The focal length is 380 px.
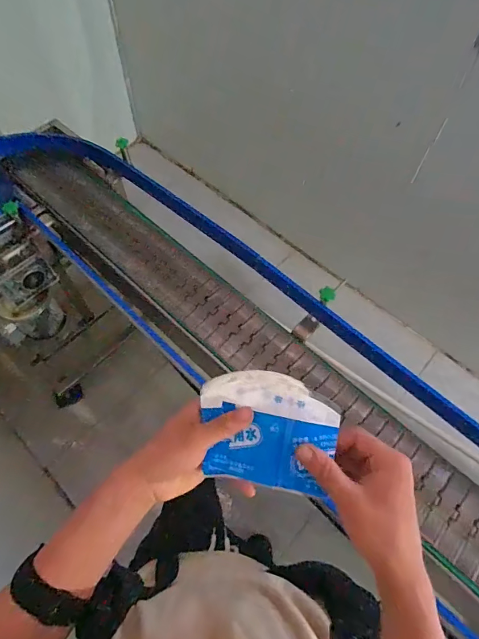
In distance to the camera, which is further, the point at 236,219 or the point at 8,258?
the point at 236,219

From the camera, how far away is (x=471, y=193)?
1.542m

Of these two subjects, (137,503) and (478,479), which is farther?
(478,479)

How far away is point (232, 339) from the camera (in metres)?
0.935

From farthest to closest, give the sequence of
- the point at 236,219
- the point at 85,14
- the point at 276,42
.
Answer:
1. the point at 236,219
2. the point at 276,42
3. the point at 85,14

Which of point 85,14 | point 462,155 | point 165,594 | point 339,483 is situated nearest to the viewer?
point 339,483

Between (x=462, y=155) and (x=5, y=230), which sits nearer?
(x=5, y=230)

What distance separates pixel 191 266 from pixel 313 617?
776mm

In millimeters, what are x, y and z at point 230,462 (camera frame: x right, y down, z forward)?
(-9, 135, 365)

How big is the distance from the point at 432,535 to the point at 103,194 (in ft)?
3.877

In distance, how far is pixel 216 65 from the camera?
2236 mm

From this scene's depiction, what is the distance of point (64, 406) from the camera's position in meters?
1.582

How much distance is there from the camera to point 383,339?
187.5 centimetres

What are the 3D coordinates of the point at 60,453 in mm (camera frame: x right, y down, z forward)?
(-739, 551, 1590)

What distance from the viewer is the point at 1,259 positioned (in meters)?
1.073

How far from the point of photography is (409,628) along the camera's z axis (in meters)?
0.299

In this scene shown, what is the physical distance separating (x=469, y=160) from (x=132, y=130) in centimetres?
190.6

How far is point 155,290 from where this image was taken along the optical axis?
39.29 inches

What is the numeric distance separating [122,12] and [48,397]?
6.215 feet

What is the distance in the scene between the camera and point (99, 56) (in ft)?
6.559

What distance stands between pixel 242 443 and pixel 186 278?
68.7 cm

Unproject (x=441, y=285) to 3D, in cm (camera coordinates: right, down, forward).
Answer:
(90.0, -15.1, 171.7)

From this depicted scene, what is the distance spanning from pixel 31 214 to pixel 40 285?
0.651 ft
